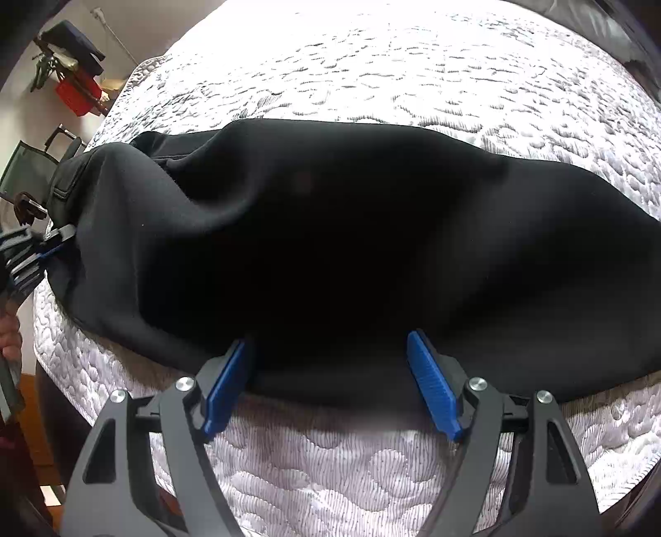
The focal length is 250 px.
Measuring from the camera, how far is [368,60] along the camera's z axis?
6.93 inches

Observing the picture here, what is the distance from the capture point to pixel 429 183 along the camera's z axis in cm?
11.0

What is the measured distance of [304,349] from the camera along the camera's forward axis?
4.55 inches

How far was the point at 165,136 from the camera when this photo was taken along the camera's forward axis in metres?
0.19

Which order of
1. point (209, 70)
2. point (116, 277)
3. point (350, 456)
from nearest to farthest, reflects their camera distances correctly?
1. point (350, 456)
2. point (116, 277)
3. point (209, 70)

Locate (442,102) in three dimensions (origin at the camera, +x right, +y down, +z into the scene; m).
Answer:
(0.080, -0.124, 0.143)

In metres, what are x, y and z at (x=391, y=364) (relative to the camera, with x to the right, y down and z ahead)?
(0.027, 0.042, 0.108)

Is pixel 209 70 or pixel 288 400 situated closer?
pixel 288 400

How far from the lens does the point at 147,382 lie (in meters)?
0.13

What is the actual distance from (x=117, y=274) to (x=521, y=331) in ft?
0.78

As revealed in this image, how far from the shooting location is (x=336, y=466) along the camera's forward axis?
0.10m

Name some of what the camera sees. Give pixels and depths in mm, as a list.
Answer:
- bed [372, 74]: 167 mm

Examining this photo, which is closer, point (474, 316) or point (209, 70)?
point (474, 316)

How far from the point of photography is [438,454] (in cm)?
9.2

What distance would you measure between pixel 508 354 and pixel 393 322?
0.06 metres

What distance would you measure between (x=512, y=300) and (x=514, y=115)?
0.14 metres

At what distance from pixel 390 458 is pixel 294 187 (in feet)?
0.45

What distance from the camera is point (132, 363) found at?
0.14 meters
